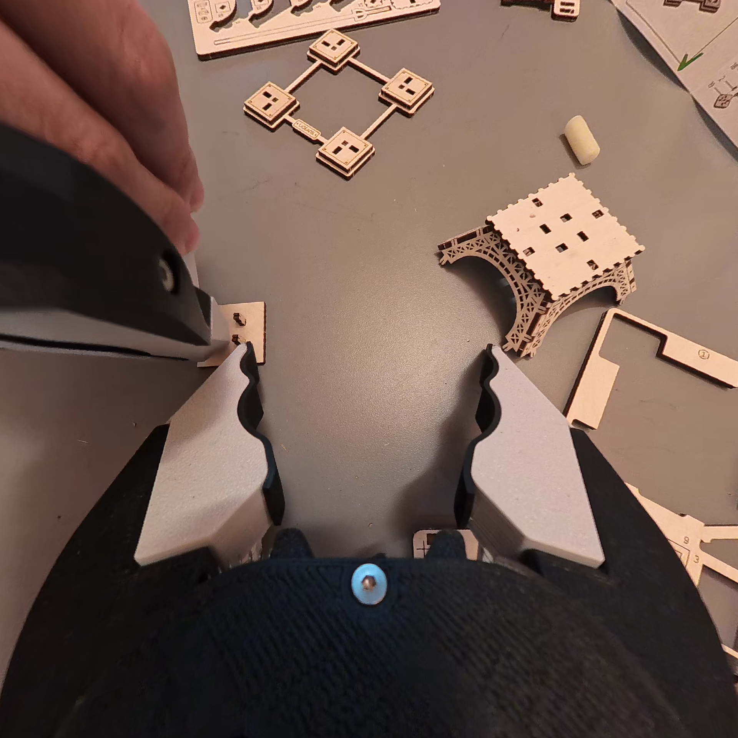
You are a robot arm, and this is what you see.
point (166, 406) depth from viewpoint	146 mm.
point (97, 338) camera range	68 mm.
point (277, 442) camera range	141 mm.
